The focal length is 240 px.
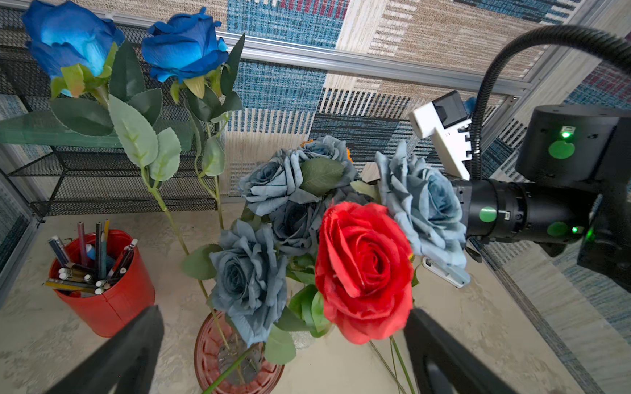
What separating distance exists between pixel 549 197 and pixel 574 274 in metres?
0.60

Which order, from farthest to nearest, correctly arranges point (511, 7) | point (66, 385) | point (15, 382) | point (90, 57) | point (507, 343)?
point (507, 343) > point (511, 7) > point (15, 382) > point (90, 57) > point (66, 385)

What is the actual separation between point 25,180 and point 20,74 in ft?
0.70

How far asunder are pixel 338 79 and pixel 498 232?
0.42 m

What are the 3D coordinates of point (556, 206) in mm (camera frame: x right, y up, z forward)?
(219, -7, 249)

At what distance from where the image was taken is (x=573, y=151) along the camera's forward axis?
22.8 cm

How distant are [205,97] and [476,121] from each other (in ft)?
0.83

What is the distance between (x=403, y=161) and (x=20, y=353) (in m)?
0.61

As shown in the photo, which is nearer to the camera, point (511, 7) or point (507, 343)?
point (511, 7)

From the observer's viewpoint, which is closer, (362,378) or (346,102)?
(362,378)

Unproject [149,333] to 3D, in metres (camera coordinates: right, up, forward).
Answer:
(-0.055, -0.043, 0.078)

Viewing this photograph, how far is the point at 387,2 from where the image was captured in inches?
17.85

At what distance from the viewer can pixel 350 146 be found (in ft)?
2.27

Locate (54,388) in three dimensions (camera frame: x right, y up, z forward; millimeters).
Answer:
(-57, -39, 50)

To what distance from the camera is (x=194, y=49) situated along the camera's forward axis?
172 mm

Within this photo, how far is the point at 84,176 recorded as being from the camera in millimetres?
471

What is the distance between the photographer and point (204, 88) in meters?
0.19

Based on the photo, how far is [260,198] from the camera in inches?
6.61

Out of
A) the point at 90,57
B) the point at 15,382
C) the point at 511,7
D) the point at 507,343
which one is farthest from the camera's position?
the point at 507,343

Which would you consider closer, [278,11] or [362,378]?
[278,11]

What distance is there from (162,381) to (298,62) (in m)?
0.48

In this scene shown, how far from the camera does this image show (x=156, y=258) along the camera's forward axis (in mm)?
497

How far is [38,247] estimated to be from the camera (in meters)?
0.44
